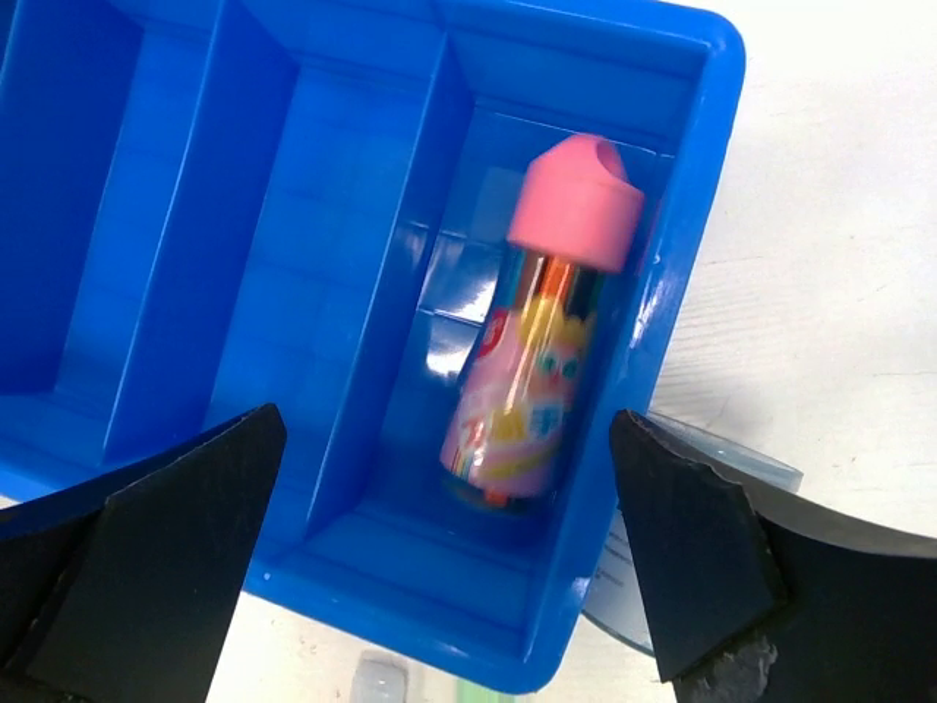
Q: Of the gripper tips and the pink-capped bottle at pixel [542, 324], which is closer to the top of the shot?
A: the pink-capped bottle at pixel [542, 324]
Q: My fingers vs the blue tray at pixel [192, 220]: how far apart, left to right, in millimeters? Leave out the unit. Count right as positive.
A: -98
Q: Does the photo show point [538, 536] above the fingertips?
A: no
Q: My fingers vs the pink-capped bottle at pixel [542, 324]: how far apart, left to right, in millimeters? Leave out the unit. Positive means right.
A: 31
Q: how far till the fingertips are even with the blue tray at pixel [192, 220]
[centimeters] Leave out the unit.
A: 9.3
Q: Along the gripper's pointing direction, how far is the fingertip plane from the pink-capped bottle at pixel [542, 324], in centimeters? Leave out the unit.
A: 5.3
